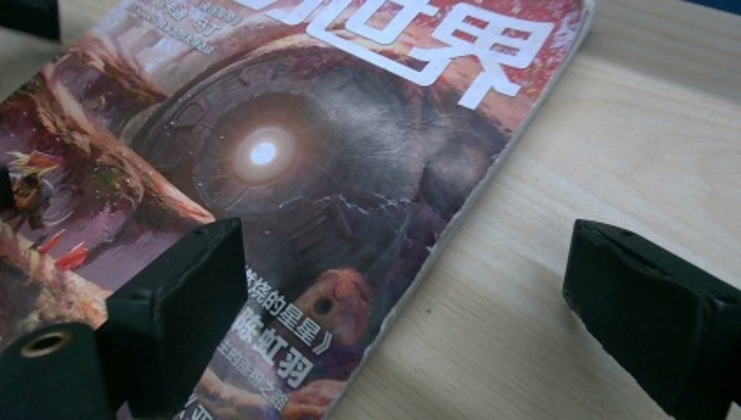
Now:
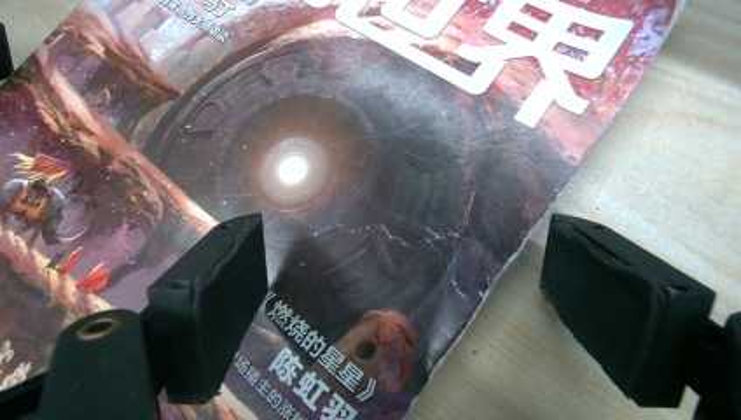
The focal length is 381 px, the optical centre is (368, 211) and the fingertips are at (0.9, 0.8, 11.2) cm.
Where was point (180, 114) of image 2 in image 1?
[167, 113]
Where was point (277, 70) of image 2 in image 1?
[253, 74]
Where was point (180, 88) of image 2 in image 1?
[168, 92]
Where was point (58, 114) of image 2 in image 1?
[56, 118]
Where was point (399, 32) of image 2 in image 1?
[360, 41]
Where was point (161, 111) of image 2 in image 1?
[150, 111]
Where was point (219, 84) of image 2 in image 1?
[202, 88]
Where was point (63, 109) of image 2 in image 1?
[62, 113]
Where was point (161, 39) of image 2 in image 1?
[154, 55]
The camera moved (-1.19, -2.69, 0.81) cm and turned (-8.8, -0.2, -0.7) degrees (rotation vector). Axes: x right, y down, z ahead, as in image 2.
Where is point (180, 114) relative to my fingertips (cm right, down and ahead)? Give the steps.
Match in image 1: (167, 113)
Lens distortion: small
With the camera's turn undone = (167, 113) rotated by (8.8, 0.2, 0.7) degrees = (159, 45)
Shift in y = 45 - 114 = -69 px
Pixels from centre = 45 - 211 = -166 px
Depth = (focal length * move down - pixels from centre * move ahead) / shift = (381 * (-2.69) - (-166) * 0.81) / (-69) = (-1024.89 - (-134.46)) / (-69) = -890.43 / (-69) = 12.9 cm
Right of the camera = (x - centre x) * depth / focal length = (180 - 368) * 12.9 / 381 = -6.4 cm
Down from the camera = (y - centre y) * depth / focal length = (114 - 211) * 12.9 / 381 = -3.3 cm
From the fingertips = (right, down, depth) - fingertips = (-6.4, -3.3, 12.9) - (0.9, 0.8, 11.2) = (-7.3, -4.1, 1.7) cm
Would closing now pinch that exact spot? no
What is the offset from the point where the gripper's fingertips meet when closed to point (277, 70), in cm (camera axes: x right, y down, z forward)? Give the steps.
Match in image 1: (253, 74)
Lens distortion: small
With the camera's turn undone = (253, 74) rotated by (8.8, 0.2, 0.7) degrees = (248, 2)
Shift in y = 2 - 70 = -68 px
Pixels from centre = 2 - 211 = -209 px
Depth = (focal length * move down - pixels from centre * move ahead) / shift = (381 * (-2.69) - (-209) * 0.81) / (-68) = (-1024.89 - (-169.29)) / (-68) = -855.6 / (-68) = 12.6 cm
Right of the camera = (x - centre x) * depth / focal length = (277 - 368) * 12.6 / 381 = -3.0 cm
Down from the camera = (y - centre y) * depth / focal length = (70 - 211) * 12.6 / 381 = -4.7 cm
From the fingertips = (right, down, depth) - fingertips = (-3.0, -4.7, 12.6) - (0.9, 0.8, 11.2) = (-3.9, -5.5, 1.4) cm
Would closing now pinch that exact spot? no
